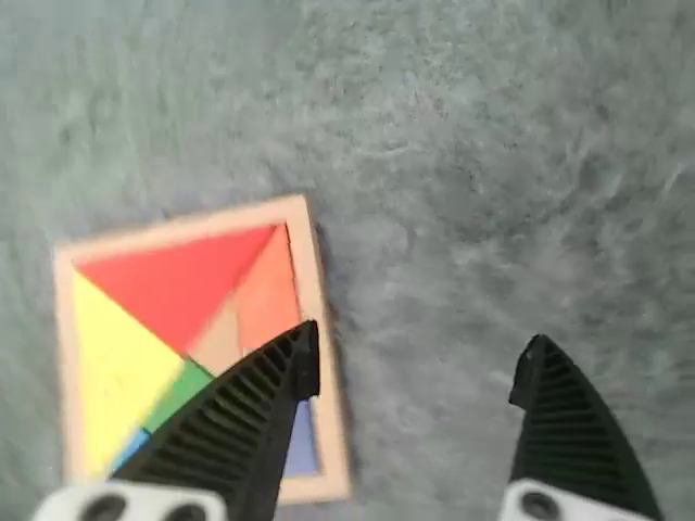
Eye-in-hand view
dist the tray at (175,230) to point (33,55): 13.3cm.
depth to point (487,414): 18.7cm.
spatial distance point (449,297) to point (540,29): 11.1cm.
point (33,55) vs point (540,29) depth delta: 5.9cm.
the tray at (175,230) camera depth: 21.3cm.
